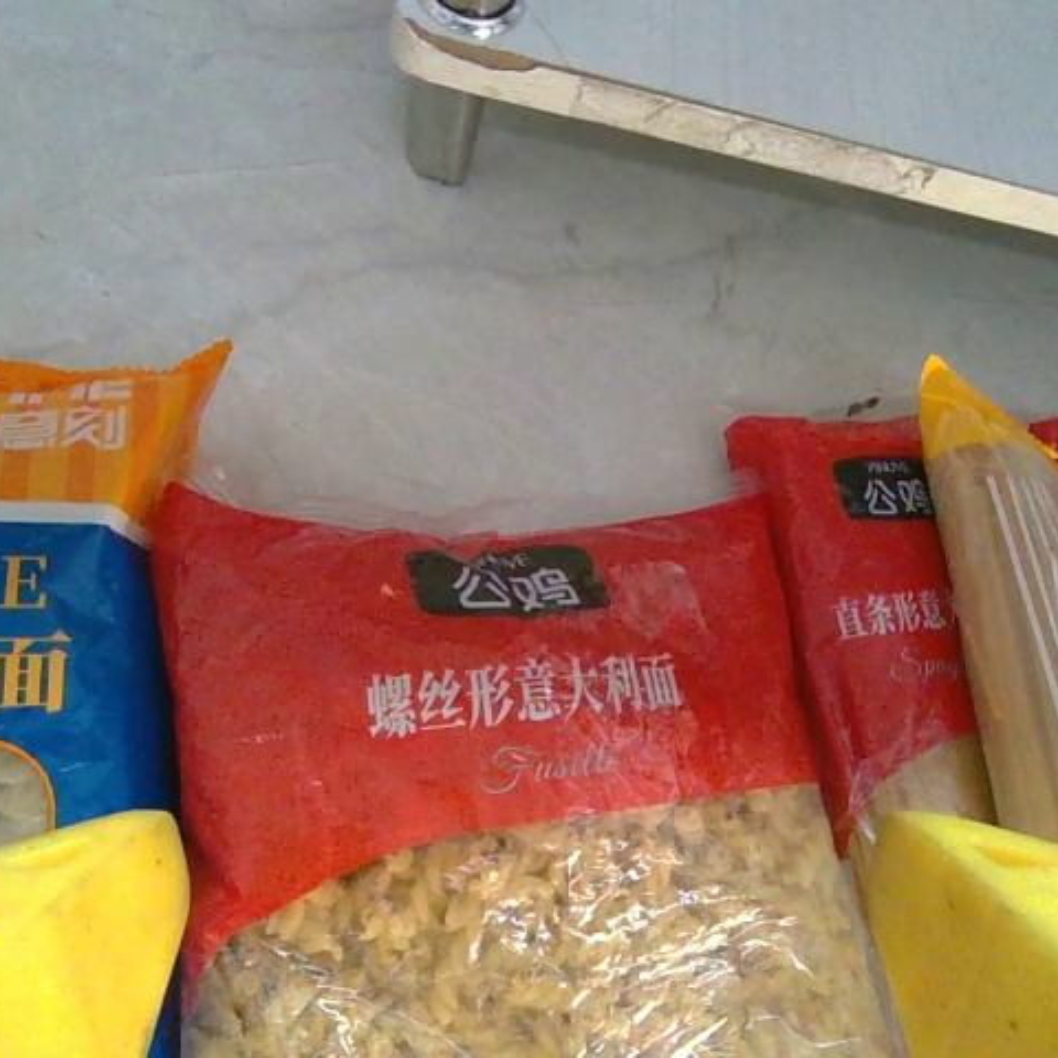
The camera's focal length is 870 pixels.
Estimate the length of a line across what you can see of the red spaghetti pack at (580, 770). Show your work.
Real span ≈ 15.3 cm
Edges: (180, 773), (813, 769)
Span in pixels = √((813 − 180)² + (773 − 769)²) = 633 px
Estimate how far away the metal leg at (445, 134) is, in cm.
29.4
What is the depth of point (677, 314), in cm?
30.5
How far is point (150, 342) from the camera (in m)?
0.26
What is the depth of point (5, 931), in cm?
6.5
